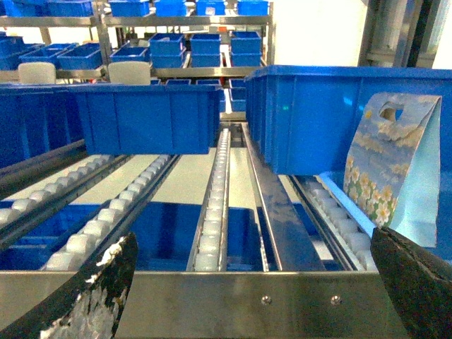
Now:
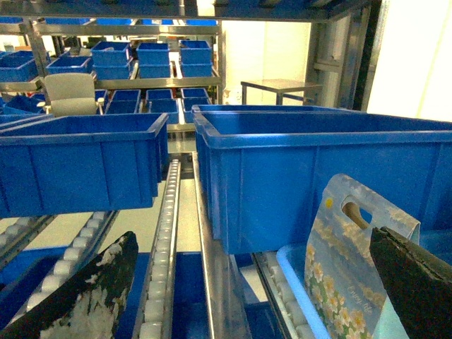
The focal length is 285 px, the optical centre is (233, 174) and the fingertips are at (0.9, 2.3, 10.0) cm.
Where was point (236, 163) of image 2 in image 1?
[289, 90]
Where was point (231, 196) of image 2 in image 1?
[283, 120]
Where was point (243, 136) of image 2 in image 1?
[297, 65]
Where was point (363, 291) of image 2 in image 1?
[392, 169]
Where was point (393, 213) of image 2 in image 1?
[420, 99]
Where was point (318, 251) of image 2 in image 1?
[357, 157]
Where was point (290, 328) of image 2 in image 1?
[329, 223]
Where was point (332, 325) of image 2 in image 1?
[364, 210]
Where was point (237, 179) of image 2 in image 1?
[289, 104]
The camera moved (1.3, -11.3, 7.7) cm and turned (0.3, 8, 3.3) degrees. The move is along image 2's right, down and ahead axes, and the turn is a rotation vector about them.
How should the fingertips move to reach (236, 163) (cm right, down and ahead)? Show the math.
Match in image 1: (289, 90)
Lens distortion: small
Corrected for the turn = (289, 90) rotated by (-0.3, -8, -3.3) degrees = (244, 91)
Disparity in y = 91 - 163 = -72 px
Pixels from centre = 91 - 174 = -83 px
Depth = (focal length * move down - pixels from centre * move ahead) / disparity = (285 * (-11.3) - (-83) * 7.7) / (-72) = (-3220.5 - (-639.1)) / (-72) = -2581.4 / (-72) = 35.9 cm
Right of the camera = (x - centre x) * depth / focal length = (236 - 233) * 35.9 / 285 = 0.4 cm
Down from the camera = (y - centre y) * depth / focal length = (163 - 174) * 35.9 / 285 = -1.4 cm
From the fingertips = (right, down, depth) - fingertips = (0.4, -1.4, 35.9) - (0.9, 2.3, 10.0) = (-0.5, -3.7, 25.9) cm
Between the fingers? no
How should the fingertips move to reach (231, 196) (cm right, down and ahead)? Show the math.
Match in image 1: (283, 120)
Lens distortion: small
Corrected for the turn = (283, 120) rotated by (-0.3, -8, -3.3) degrees = (240, 121)
Disparity in y = 121 - 196 = -75 px
Pixels from centre = 121 - 174 = -53 px
Depth = (focal length * move down - pixels from centre * move ahead) / disparity = (285 * (-11.3) - (-53) * 7.7) / (-75) = (-3220.5 - (-408.1)) / (-75) = -2812.4 / (-75) = 37.5 cm
Right of the camera = (x - centre x) * depth / focal length = (231 - 233) * 37.5 / 285 = -0.3 cm
Down from the camera = (y - centre y) * depth / focal length = (196 - 174) * 37.5 / 285 = 2.9 cm
From the fingertips = (right, down, depth) - fingertips = (-0.3, 2.9, 37.5) - (0.9, 2.3, 10.0) = (-1.2, 0.6, 27.5) cm
Between the fingers? no
